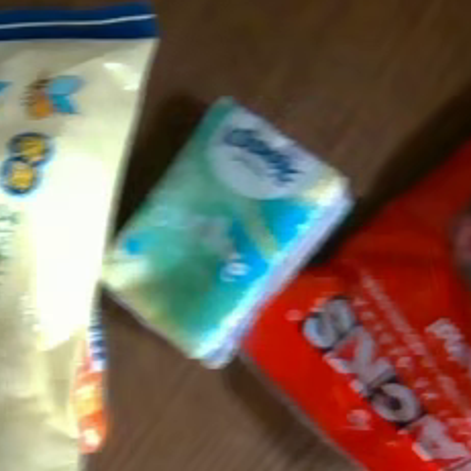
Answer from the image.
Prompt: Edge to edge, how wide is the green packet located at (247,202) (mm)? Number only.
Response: 52

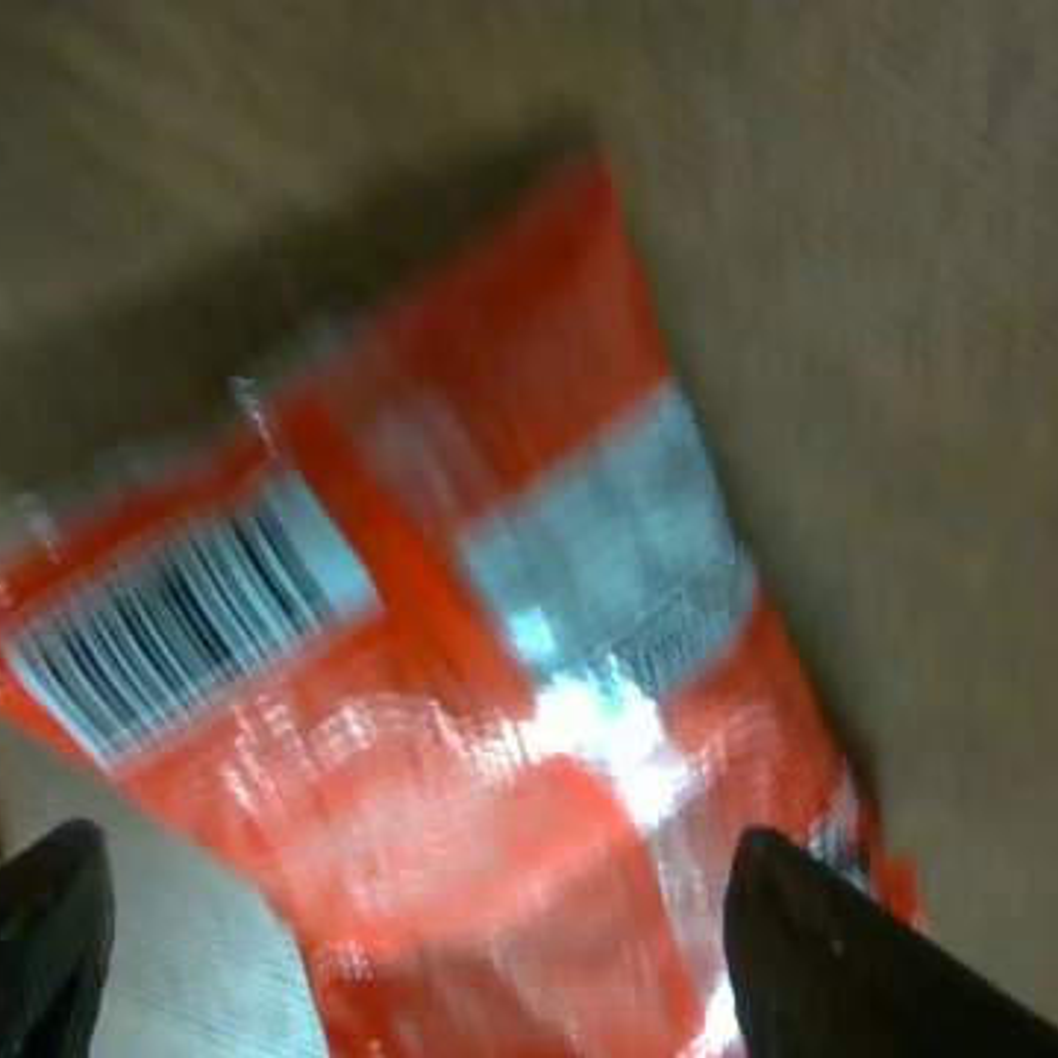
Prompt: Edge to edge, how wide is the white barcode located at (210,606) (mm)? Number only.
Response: 20

